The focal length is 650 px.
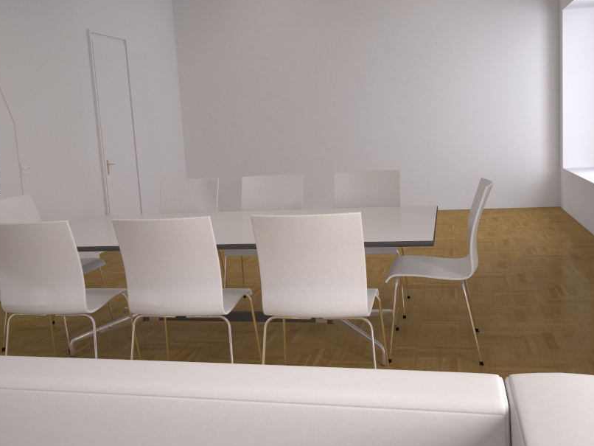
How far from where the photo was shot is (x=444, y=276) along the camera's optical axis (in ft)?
11.3

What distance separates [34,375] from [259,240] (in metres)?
1.64

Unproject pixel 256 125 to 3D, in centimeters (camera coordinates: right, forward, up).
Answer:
(-58, 933, 139)

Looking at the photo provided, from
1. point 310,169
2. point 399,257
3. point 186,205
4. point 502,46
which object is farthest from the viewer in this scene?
point 310,169

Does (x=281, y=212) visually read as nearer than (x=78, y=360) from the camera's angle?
No

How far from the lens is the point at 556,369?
10.9ft

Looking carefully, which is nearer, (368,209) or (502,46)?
(368,209)

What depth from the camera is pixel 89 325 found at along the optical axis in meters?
4.53

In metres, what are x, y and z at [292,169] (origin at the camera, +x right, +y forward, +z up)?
(-0.07, 9.32, 0.77)

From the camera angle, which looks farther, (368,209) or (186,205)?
(186,205)

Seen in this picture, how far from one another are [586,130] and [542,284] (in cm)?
405

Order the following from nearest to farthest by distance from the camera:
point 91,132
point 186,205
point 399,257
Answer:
1. point 399,257
2. point 186,205
3. point 91,132

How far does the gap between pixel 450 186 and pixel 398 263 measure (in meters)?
5.40

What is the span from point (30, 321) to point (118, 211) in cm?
302

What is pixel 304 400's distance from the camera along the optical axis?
1.11m

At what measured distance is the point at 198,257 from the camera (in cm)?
293

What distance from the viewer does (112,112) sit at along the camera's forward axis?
754 cm

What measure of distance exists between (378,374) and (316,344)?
274 centimetres

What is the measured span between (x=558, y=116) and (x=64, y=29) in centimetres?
604

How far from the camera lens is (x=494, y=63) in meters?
8.50

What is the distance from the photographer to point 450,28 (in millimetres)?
8549

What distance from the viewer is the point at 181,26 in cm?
934

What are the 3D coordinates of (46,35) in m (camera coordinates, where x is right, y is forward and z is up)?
(-2.35, 6.08, 1.76)
